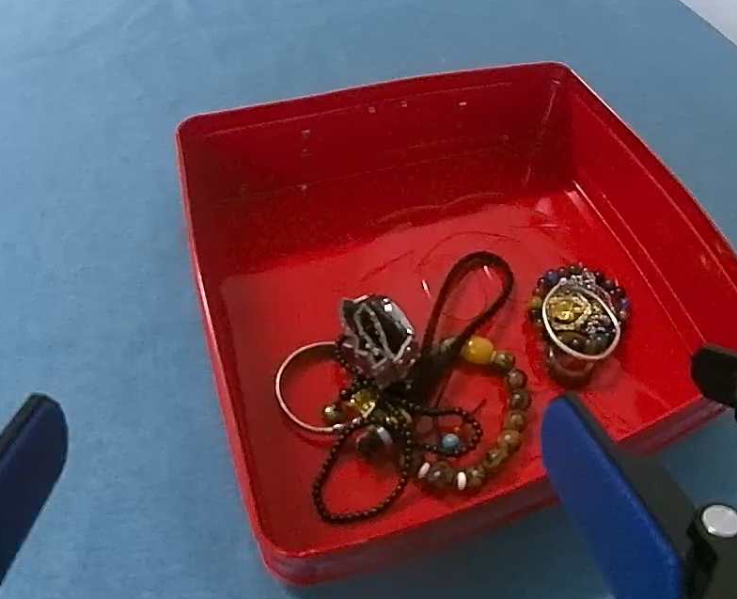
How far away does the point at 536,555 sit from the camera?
0.751 feet

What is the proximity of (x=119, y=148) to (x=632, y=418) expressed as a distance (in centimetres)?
36.6

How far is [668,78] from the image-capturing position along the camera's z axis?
481 mm

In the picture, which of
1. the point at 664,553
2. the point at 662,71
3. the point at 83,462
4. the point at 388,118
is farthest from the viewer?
the point at 662,71

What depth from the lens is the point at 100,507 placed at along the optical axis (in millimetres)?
226

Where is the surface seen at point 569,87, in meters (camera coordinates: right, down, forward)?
(0.133, -0.132, 0.338)

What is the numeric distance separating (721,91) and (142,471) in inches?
23.52

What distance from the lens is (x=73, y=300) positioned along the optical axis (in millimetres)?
291

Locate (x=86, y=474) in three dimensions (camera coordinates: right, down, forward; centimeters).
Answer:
(-12.7, 8.4, 23.5)

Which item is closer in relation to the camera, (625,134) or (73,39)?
(625,134)

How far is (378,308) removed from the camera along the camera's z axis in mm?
260

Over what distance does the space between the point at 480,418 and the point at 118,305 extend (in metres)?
0.197

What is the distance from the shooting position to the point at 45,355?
269 mm

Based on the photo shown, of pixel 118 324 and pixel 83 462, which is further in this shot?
pixel 118 324

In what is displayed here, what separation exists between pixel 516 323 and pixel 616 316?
0.191 ft

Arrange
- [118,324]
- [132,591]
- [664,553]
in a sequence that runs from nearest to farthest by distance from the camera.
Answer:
[664,553] → [132,591] → [118,324]

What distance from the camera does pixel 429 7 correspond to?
1.710 feet

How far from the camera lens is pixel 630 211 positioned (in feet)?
1.053

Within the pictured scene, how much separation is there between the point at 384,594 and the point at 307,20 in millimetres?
473

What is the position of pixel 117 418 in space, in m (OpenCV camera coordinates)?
(-0.118, 0.059, 0.253)

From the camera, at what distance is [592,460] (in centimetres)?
9.4

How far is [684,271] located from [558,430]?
0.745 ft

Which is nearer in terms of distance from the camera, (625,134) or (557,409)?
(557,409)
